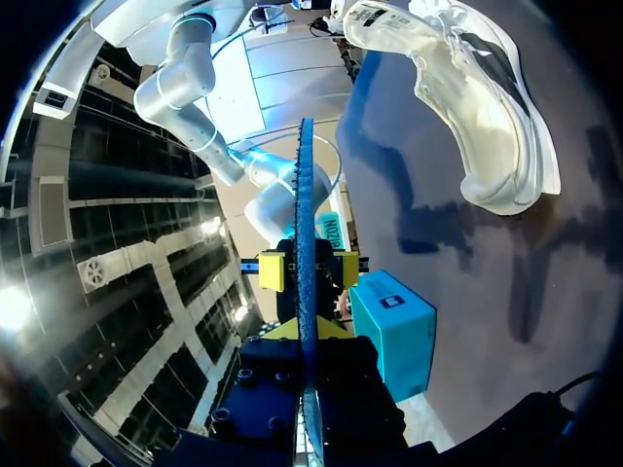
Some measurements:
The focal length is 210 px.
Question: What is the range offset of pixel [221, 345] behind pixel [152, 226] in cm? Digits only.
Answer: 164

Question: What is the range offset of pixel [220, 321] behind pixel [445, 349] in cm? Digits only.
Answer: 565

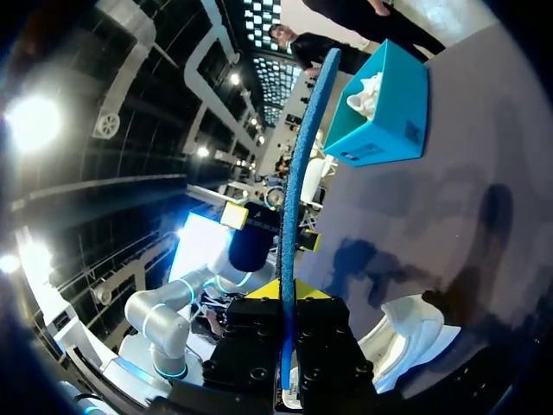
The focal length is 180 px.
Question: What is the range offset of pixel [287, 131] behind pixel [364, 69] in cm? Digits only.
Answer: 641

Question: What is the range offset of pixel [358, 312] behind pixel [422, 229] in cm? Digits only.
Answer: 9

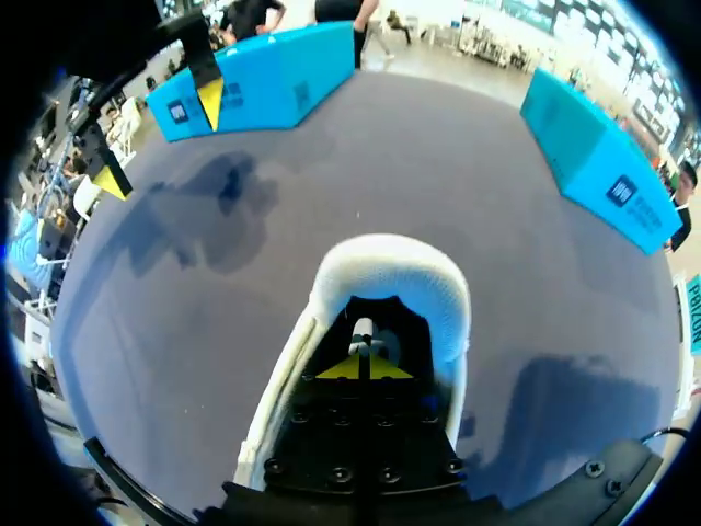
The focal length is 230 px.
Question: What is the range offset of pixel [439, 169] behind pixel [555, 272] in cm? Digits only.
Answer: 5

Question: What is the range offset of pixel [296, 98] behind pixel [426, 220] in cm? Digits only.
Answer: 4

